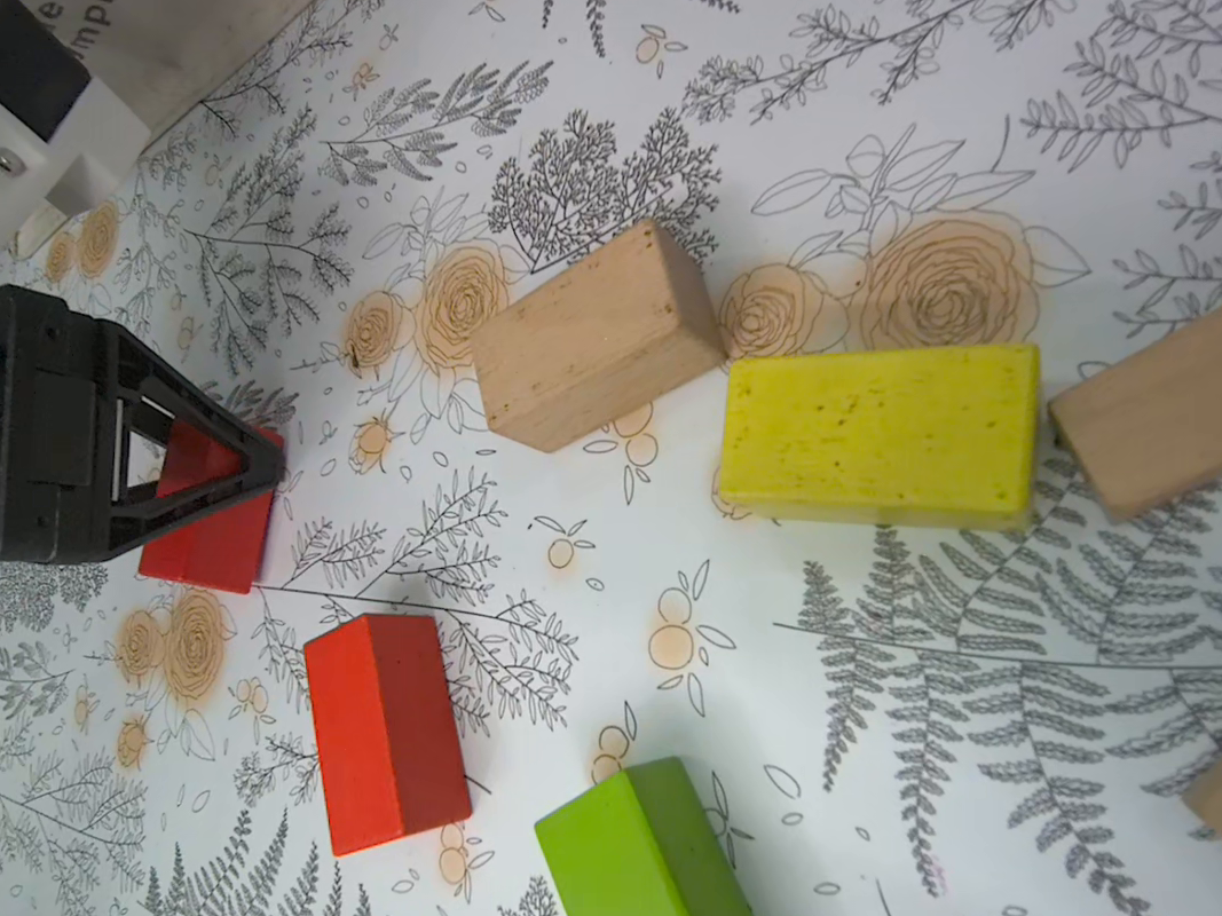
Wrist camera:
the red block seen at column 386, row 732 physical width = 4 cm
foreground pick, the red block seen at column 386, row 732 vs the yellow block seen at column 898, row 436 = the yellow block
